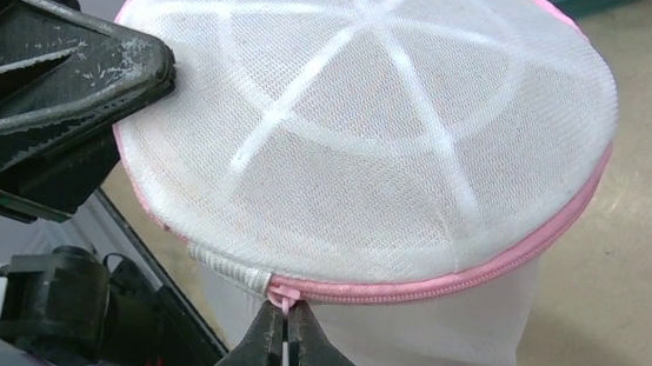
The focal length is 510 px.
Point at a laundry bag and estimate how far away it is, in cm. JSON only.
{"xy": [366, 157], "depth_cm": 13.5}
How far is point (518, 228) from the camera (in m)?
0.13
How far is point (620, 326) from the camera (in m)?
0.30
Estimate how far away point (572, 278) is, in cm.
32.3
